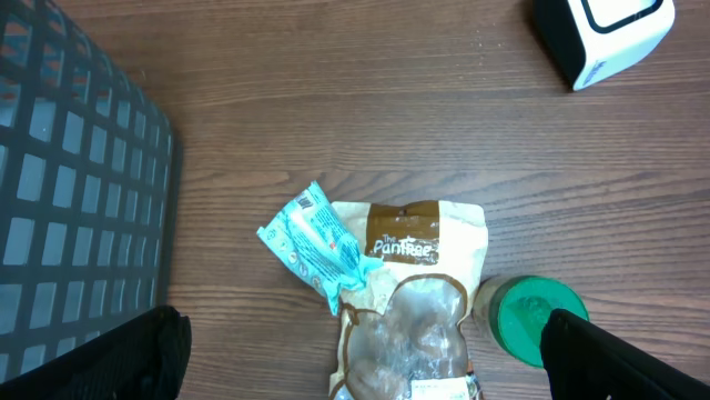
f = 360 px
If the image were displayed upside down on a monitor, which of the snack pouch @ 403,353 or the teal packet @ 306,237 would a viewer see further down the screen?
the teal packet
Nudging the snack pouch sideways with fingers on its left side in the camera's view: toward the gripper or away from the gripper?
away from the gripper
